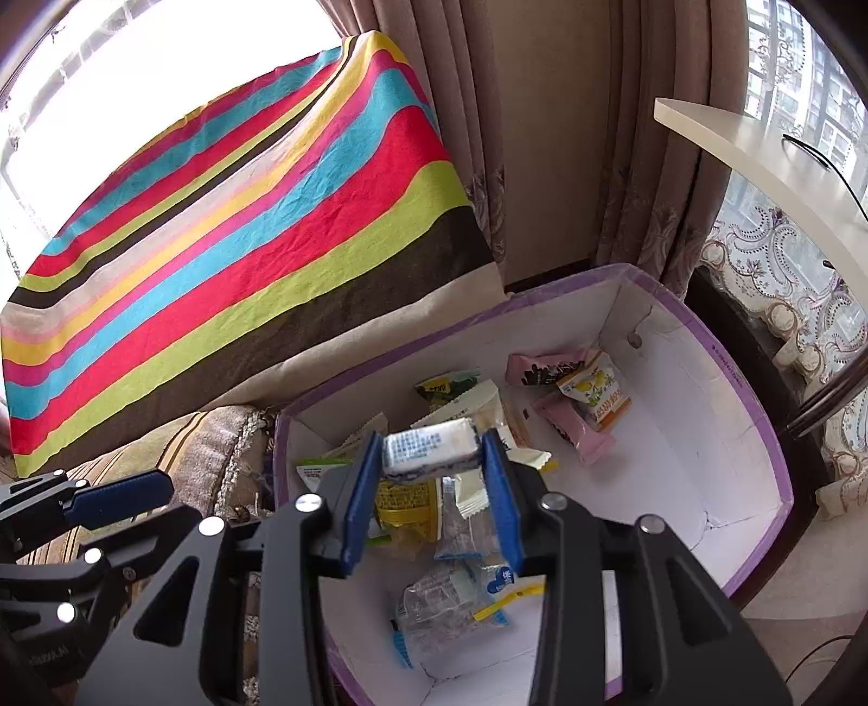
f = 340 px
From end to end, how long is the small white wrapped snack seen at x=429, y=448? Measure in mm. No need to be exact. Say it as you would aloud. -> Thirty-three millimetres.
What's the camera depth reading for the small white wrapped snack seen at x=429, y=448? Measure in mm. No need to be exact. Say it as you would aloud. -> One hundred seven millimetres.
